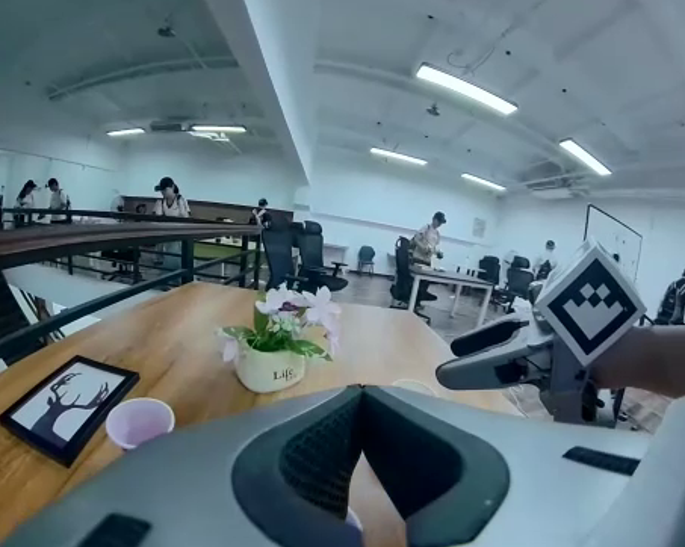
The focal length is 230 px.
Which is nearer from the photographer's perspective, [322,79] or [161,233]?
[161,233]

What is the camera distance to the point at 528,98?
2.22 meters

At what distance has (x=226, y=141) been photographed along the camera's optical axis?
15.333ft

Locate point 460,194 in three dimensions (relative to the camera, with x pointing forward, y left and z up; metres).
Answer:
(5.607, -3.195, 2.197)

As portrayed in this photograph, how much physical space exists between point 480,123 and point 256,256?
4.19 meters

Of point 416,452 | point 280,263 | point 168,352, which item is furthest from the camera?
point 280,263

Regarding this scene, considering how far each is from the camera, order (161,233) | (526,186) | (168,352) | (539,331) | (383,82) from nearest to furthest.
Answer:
1. (539,331)
2. (168,352)
3. (161,233)
4. (383,82)
5. (526,186)

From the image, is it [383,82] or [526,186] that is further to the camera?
[526,186]

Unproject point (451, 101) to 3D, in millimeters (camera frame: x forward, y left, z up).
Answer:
(2848, -1650, 2696)

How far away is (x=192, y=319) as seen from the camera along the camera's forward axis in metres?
0.57

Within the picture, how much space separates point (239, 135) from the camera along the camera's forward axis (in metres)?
4.84

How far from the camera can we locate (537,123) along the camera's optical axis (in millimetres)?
2655

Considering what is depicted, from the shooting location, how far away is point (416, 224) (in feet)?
18.61

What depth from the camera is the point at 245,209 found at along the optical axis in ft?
17.24

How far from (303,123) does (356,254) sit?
10.926 feet

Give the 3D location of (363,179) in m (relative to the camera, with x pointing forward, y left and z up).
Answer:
(5.413, -0.505, 2.349)

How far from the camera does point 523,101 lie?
7.595ft

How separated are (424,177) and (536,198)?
3.11m

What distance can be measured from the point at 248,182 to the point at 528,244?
723.5 centimetres

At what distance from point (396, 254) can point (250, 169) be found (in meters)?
4.30

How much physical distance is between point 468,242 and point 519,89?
4191 mm

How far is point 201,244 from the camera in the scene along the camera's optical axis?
7.676ft

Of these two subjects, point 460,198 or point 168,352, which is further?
point 460,198
